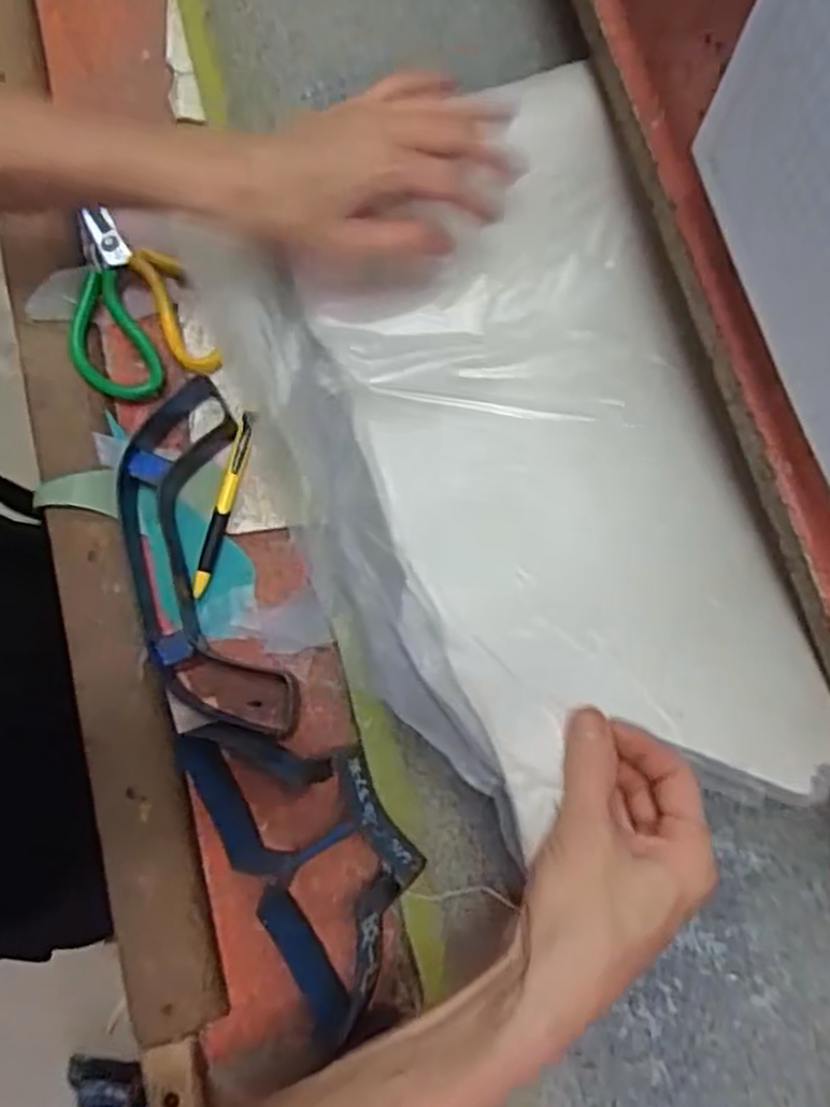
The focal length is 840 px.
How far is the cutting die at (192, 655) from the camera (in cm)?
54.3
